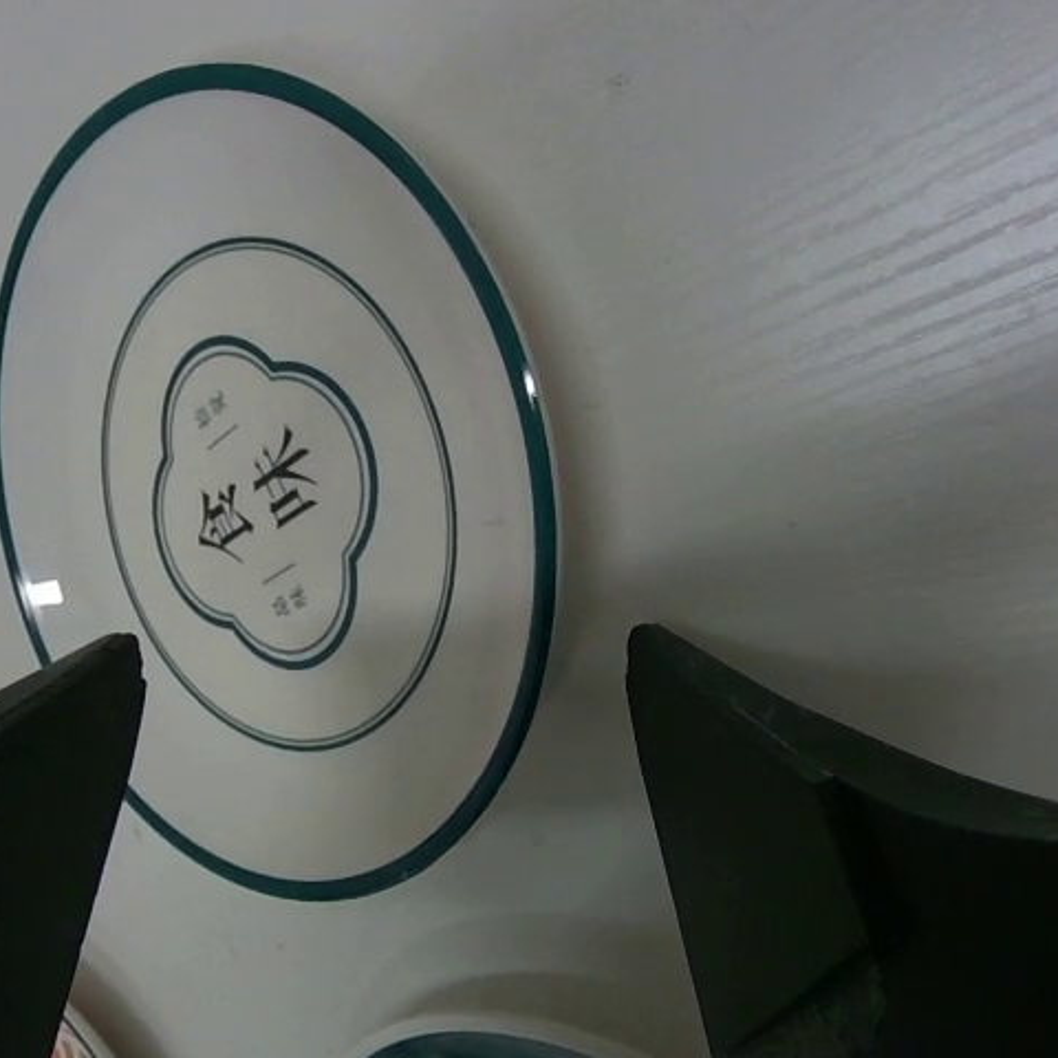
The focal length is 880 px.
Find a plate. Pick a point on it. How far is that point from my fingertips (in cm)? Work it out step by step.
Where the fingertips would meet: at (383, 648), depth ≈ 14.9 cm
Plate: at (270, 452), depth ≈ 19.8 cm
Forward = object depth - fingertip depth = 19.8 - 14.9 = 4.9 cm
Right of the fingertips ≈ -2.7 cm
Down from the fingertips ≈ -3.8 cm
Straight-line distance = √(forward² + right² + down²) = √(4.9² + (-2.7)² + (-3.8)²) = 6.8 cm
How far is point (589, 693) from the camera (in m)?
0.16
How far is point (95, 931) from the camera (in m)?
0.29
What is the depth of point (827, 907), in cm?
7.7
